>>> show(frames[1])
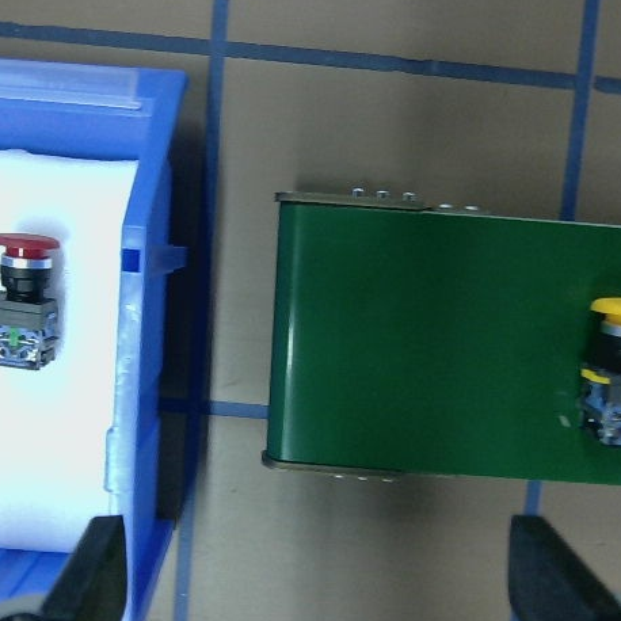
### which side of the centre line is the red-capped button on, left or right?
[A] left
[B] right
[A]

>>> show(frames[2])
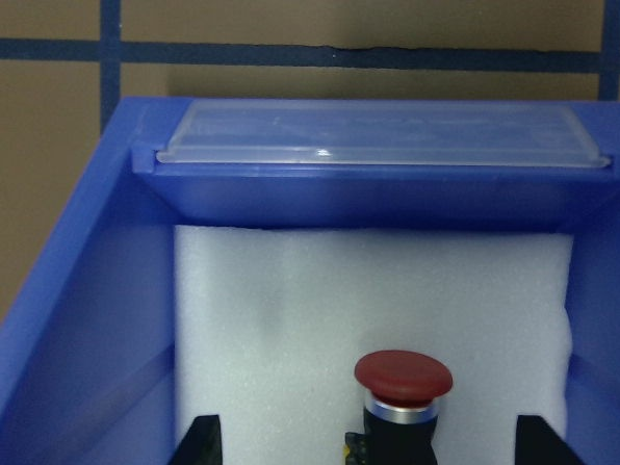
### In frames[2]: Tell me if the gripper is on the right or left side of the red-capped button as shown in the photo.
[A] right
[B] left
[B]

